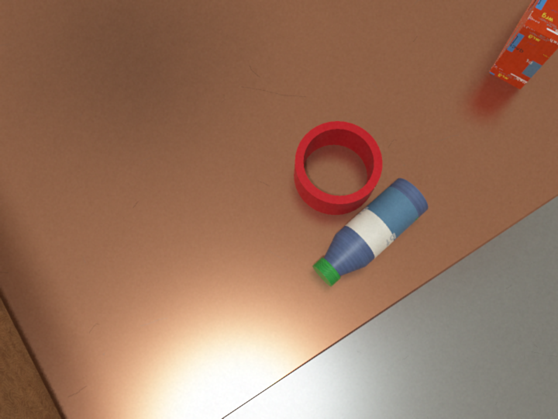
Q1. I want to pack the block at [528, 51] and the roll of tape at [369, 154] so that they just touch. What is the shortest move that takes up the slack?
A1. approx. 186 mm

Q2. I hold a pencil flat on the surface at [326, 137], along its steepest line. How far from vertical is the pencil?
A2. approx. 0 degrees

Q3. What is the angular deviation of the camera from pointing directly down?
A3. approx. 15 degrees

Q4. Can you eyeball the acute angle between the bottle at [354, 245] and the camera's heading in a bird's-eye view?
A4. approx. 49 degrees

